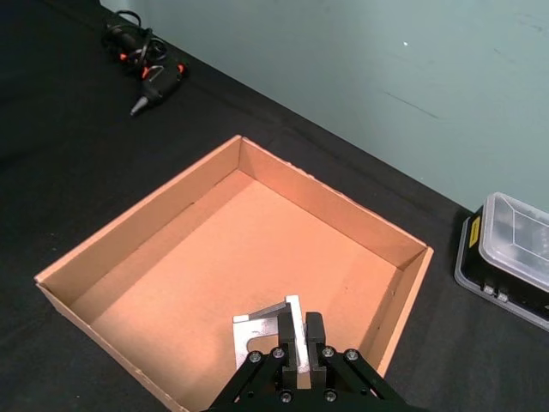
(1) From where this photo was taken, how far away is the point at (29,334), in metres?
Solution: 0.213 m.
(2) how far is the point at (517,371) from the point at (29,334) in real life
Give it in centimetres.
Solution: 35.2 cm.
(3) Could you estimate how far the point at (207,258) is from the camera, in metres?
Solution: 0.271 m.
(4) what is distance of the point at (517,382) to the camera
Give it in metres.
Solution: 0.256 m.
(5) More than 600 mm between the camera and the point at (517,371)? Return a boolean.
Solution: False
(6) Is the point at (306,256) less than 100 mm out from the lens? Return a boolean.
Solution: False
